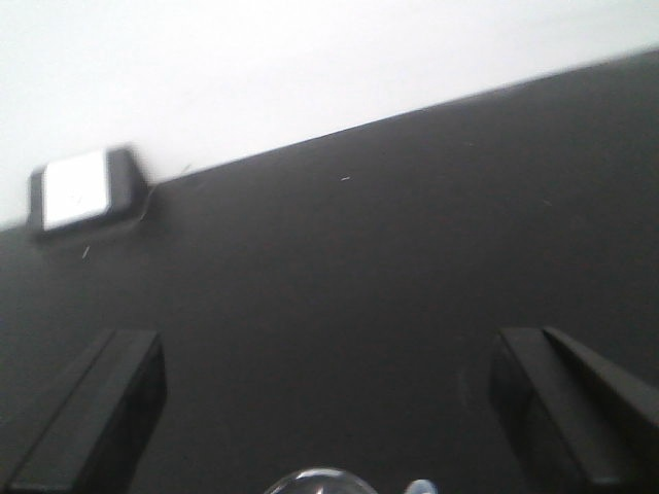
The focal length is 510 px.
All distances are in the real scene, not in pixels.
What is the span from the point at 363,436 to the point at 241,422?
3.86 inches

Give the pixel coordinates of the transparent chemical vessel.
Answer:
(316, 480)

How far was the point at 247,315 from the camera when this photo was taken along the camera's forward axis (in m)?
0.483

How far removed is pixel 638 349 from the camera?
359 millimetres

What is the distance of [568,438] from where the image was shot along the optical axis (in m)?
0.081

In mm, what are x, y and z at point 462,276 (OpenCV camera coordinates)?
(119, 41, 453)

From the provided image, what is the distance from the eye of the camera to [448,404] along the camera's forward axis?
14.22 inches

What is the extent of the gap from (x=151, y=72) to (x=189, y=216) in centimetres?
19.0

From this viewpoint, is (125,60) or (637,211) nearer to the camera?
(637,211)

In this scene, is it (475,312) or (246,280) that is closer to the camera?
(475,312)

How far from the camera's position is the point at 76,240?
67.2cm

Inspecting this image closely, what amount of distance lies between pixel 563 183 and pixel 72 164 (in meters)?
0.613

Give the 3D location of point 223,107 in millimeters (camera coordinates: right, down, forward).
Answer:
(-143, -166, 688)

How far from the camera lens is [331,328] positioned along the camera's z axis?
44.3 cm

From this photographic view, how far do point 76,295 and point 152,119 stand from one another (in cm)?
25.3

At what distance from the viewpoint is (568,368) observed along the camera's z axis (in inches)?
3.81

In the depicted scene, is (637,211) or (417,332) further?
(637,211)

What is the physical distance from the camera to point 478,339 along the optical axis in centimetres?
39.8
